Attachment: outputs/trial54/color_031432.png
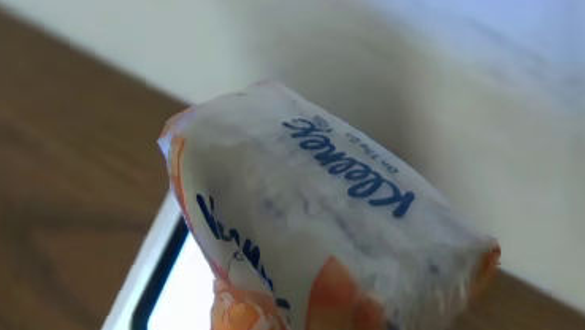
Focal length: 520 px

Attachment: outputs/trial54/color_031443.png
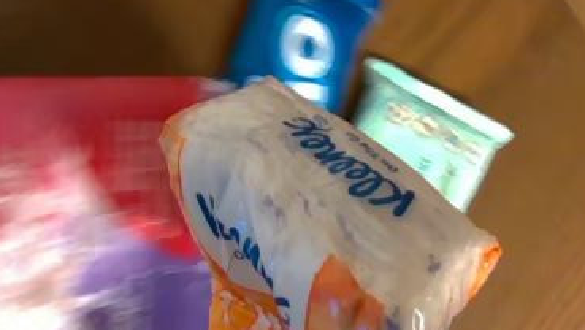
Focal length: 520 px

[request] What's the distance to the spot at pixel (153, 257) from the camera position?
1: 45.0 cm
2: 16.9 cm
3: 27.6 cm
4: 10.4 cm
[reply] 2
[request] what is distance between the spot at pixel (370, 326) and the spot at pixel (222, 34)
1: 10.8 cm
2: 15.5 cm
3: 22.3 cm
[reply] 3
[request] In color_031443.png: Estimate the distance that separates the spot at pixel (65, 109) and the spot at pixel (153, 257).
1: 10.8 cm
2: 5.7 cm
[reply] 2
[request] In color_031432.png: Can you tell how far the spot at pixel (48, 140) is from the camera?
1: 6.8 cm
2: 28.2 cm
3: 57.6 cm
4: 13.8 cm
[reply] 2
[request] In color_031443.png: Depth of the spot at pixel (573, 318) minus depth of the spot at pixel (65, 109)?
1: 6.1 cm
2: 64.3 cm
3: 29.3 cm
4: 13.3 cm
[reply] 4
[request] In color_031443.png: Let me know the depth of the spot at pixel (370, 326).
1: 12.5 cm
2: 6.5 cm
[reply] 2
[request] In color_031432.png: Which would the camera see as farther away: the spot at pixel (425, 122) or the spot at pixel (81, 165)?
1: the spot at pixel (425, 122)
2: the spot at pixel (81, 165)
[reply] 2
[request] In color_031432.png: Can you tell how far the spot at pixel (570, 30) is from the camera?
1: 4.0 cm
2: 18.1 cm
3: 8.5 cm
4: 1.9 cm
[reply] 2
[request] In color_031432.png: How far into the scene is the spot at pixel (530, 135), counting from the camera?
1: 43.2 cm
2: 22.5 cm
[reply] 2
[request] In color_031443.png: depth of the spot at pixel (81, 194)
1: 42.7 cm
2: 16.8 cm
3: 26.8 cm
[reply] 2
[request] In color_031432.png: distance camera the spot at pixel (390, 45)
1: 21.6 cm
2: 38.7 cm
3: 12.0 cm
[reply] 1
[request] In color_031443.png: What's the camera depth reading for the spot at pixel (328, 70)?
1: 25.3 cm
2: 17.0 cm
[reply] 1
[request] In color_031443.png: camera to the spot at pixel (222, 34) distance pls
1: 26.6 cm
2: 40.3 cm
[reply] 1
